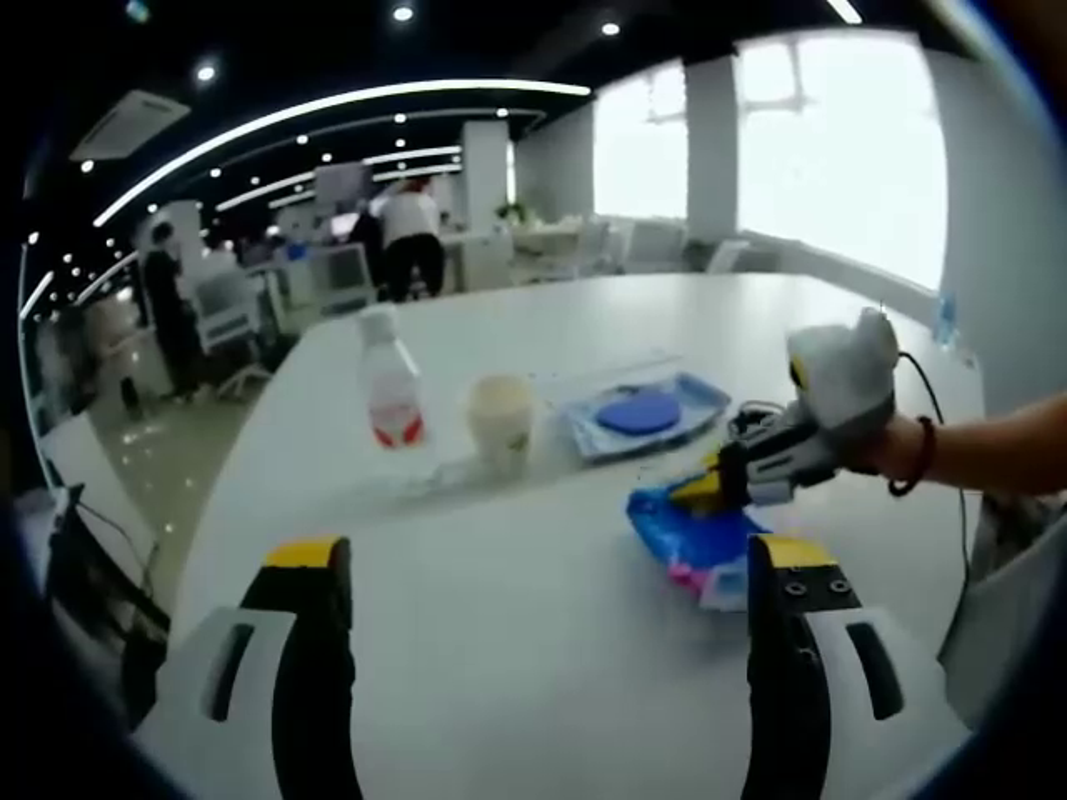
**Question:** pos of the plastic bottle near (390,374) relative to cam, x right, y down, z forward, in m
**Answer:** -0.123, -0.013, 0.258

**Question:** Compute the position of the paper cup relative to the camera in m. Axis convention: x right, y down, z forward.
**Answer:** -0.041, 0.007, 0.321

